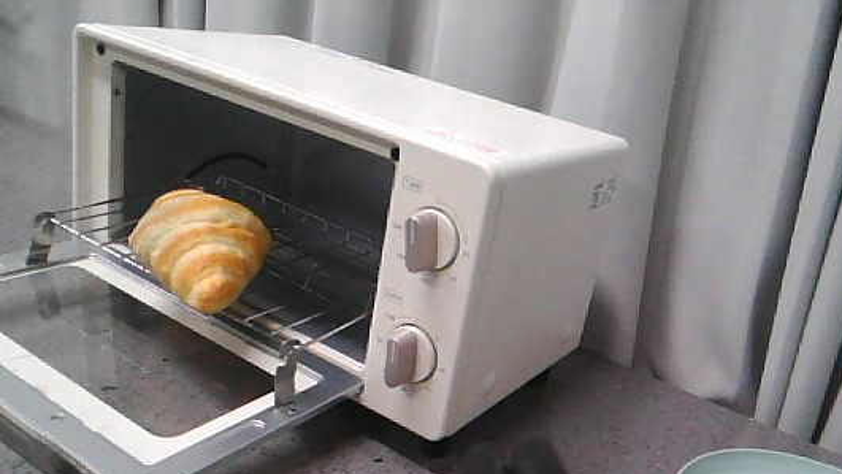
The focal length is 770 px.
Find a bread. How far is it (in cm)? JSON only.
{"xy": [199, 240], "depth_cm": 48.4}
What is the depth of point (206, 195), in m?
0.516
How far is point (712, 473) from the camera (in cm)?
53.7
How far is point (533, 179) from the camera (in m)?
0.460
